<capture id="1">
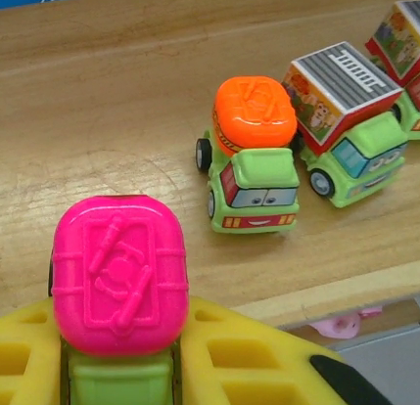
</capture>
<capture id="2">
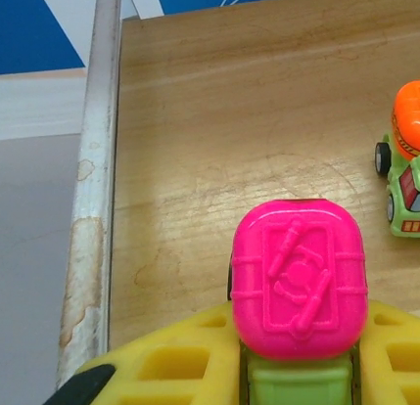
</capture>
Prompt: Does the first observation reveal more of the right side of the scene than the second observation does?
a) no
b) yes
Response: b

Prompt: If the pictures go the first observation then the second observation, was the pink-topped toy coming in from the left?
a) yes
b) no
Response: a

